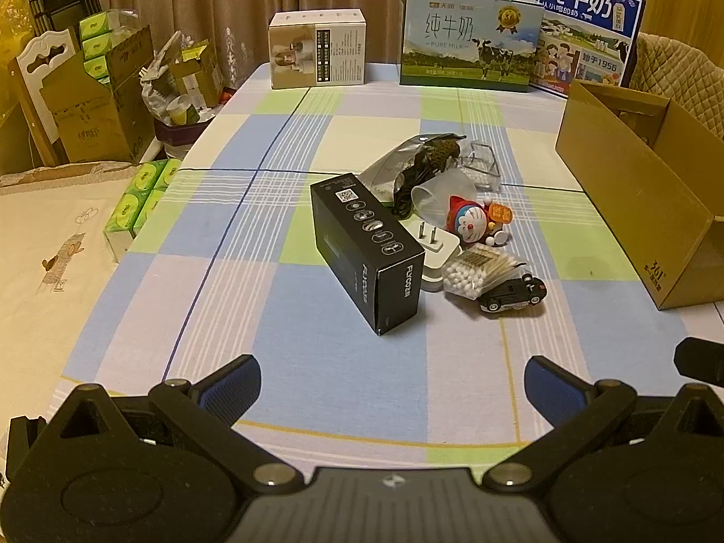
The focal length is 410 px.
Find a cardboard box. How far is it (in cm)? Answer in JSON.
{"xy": [701, 229], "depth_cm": 30.0}
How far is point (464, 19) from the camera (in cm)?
64.6
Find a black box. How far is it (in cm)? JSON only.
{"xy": [375, 258], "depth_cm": 29.7}
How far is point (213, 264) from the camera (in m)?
0.388
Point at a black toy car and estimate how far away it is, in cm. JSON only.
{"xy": [521, 292], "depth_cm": 35.6}
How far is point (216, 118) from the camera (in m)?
0.618
